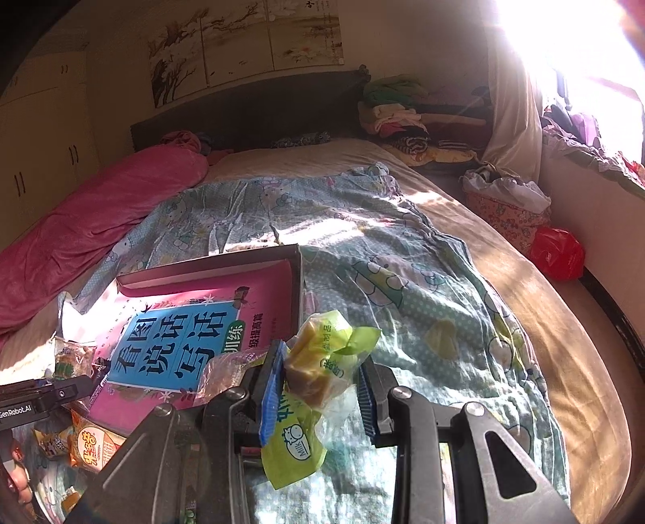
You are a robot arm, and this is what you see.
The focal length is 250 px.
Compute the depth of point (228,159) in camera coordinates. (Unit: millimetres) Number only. 1389
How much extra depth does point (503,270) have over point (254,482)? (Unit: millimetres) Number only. 133
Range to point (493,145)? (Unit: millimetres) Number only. 1088
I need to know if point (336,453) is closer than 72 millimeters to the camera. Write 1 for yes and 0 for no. 0
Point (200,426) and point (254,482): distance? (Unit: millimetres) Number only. 95
